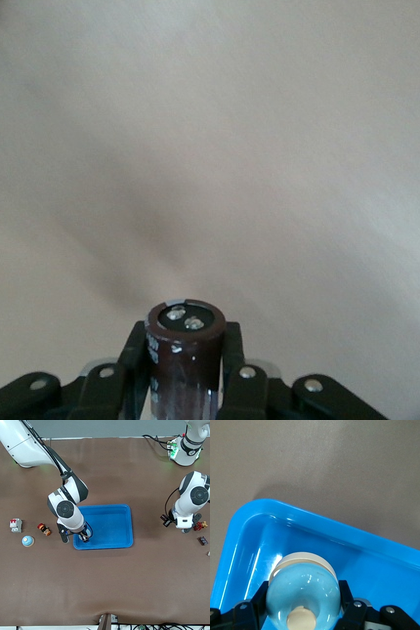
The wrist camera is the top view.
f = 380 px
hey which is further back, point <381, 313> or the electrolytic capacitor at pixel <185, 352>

point <381, 313>

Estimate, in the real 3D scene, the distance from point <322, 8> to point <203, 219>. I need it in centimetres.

12.4

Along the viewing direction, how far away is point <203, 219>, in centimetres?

21.6

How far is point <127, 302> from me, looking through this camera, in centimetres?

23.1

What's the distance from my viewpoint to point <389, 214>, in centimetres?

21.0

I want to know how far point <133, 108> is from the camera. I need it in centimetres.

20.3

